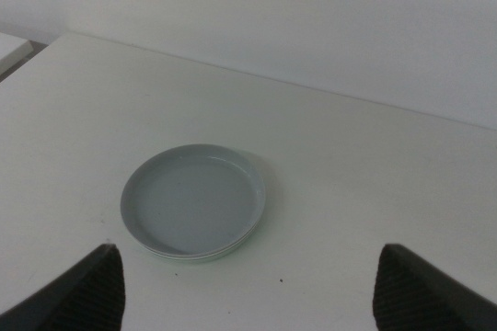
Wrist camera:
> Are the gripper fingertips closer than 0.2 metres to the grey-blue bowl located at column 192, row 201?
No.
